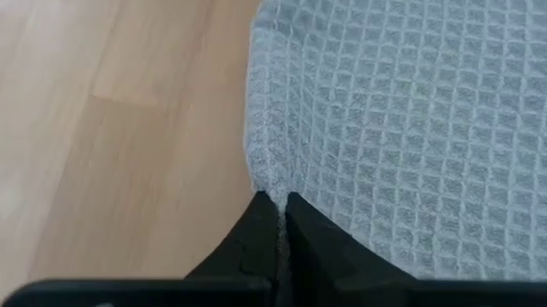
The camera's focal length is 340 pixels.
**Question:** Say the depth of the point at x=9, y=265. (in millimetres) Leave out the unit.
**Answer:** 141

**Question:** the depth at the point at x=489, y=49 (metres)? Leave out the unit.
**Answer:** 0.141

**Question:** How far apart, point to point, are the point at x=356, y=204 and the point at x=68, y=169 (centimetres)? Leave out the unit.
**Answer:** 12.7

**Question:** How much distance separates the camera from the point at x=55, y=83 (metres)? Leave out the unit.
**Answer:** 0.161

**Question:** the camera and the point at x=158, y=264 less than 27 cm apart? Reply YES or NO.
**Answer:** YES

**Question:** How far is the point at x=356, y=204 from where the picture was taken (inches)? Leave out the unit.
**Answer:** 5.2

